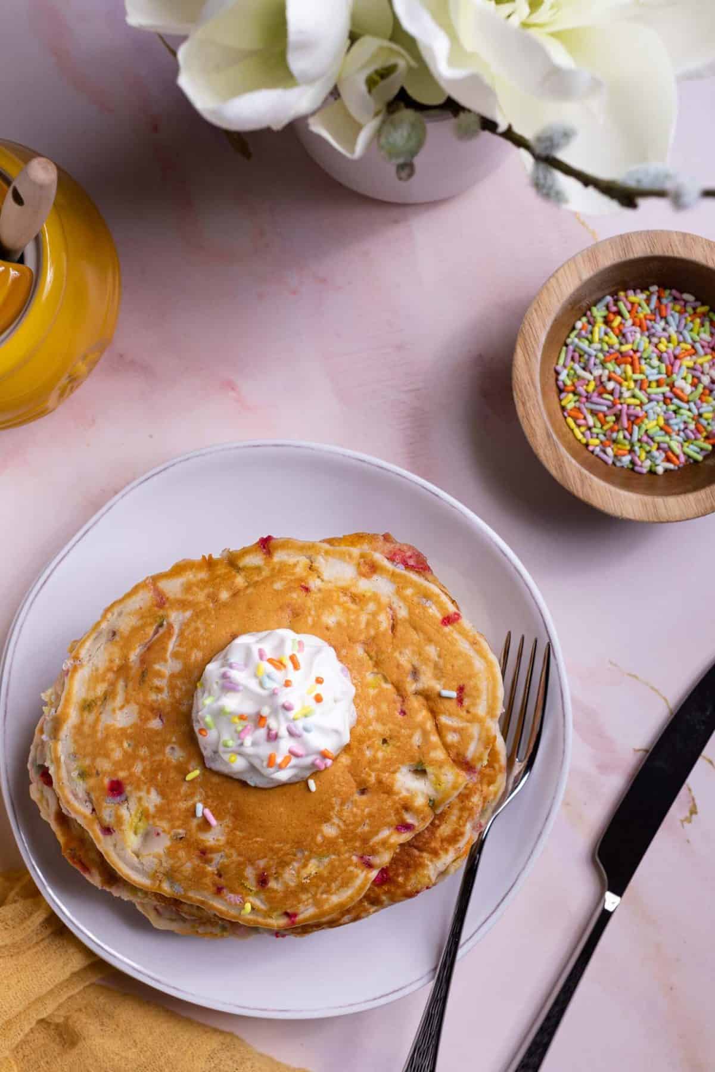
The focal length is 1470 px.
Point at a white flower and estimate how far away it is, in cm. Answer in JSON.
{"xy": [362, 94], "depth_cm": 49.3}
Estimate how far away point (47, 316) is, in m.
0.613
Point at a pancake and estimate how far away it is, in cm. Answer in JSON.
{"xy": [283, 820], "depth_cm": 60.9}
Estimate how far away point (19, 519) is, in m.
0.700
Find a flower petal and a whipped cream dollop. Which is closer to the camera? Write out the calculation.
Flower petal: pixel (618, 112), depth: about 49.9 cm
Whipped cream dollop: pixel (273, 709), depth: about 58.3 cm
Depths: 49.9 < 58.3
Closer: flower petal
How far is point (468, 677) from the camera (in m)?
0.622
